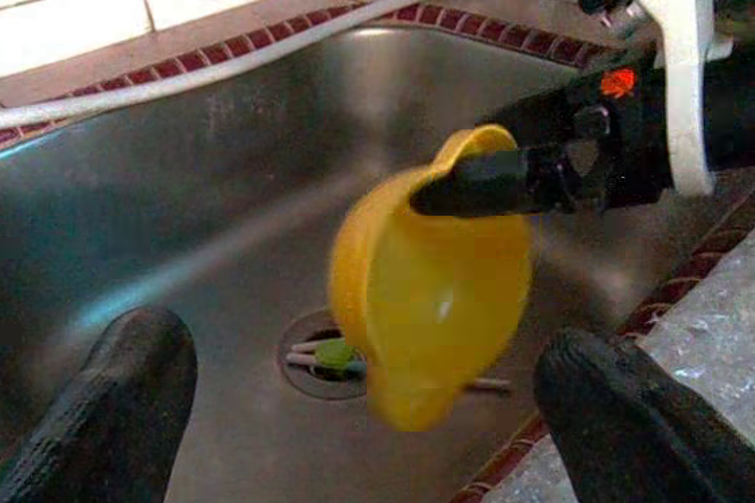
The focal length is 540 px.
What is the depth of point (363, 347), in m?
0.27
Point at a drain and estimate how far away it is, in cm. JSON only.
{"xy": [318, 383], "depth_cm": 37.3}
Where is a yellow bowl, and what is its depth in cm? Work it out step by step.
Location: (429, 290)
Edges: (329, 297), (530, 265)
Span in the image = √((530 - 329)² + (297 - 265)²) = 204 px
Actual span ≈ 10.2 cm
Depth = focal length × actual span / span in the image = 540 × 10.2 / 204 = 27.0 cm
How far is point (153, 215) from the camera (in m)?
0.40
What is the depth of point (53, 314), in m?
0.36
